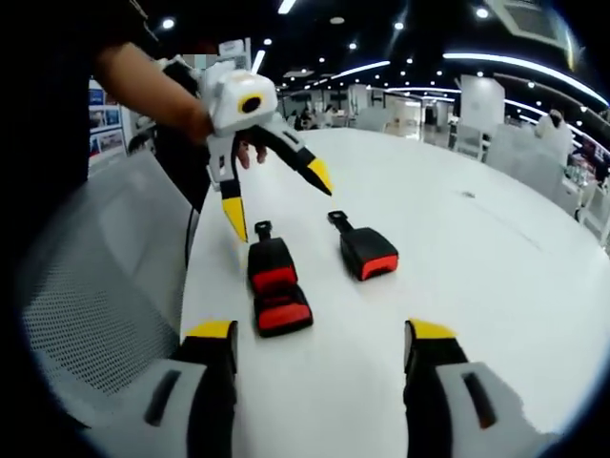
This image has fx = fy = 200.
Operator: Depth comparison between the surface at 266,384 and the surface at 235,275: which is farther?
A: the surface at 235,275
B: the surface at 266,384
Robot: A
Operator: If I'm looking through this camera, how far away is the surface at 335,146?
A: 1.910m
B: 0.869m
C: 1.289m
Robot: B
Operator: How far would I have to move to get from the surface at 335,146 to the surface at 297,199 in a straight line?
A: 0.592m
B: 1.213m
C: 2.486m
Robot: A
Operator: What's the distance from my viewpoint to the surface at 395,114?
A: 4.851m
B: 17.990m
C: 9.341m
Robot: A
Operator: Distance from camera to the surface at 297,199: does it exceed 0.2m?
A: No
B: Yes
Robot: B
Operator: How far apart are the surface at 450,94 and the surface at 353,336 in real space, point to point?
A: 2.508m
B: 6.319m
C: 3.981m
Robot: B
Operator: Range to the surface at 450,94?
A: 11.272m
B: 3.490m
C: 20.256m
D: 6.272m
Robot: B
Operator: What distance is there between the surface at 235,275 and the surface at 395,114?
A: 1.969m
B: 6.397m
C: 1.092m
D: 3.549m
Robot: B
